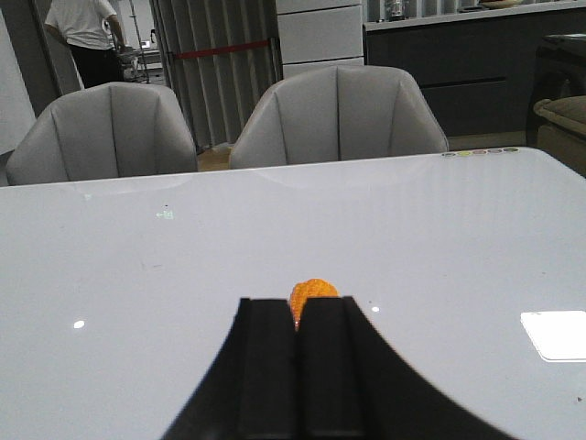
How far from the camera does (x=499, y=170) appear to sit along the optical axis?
2.522ft

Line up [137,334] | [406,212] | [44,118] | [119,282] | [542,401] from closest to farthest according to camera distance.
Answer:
[542,401] < [137,334] < [119,282] < [406,212] < [44,118]

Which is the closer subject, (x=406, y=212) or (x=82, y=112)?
(x=406, y=212)

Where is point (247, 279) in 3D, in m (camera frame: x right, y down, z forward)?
(-0.049, 0.081, 0.524)

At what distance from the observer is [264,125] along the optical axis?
1047 mm

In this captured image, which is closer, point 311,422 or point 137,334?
point 311,422

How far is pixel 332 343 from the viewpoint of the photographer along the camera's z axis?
100 mm

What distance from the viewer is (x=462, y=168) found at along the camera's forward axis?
0.800 metres

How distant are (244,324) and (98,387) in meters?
0.343

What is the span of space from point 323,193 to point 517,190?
29.4 cm

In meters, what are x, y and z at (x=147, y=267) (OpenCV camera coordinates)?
(-0.182, 0.074, 0.578)

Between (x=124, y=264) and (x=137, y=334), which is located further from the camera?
(x=124, y=264)

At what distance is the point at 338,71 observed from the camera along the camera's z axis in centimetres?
107.5

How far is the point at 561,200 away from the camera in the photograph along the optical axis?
2.085 feet

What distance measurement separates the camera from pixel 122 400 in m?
0.370

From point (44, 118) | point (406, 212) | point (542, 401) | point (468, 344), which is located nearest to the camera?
point (542, 401)

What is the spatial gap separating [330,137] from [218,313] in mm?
692

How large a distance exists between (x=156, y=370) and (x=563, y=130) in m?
1.617

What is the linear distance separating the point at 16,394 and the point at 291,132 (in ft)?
2.609

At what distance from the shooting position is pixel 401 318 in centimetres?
43.0

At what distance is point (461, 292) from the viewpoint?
45.7 cm

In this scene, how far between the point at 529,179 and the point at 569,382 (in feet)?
1.485

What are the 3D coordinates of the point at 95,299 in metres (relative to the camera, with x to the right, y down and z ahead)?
(-0.222, 0.102, 0.518)
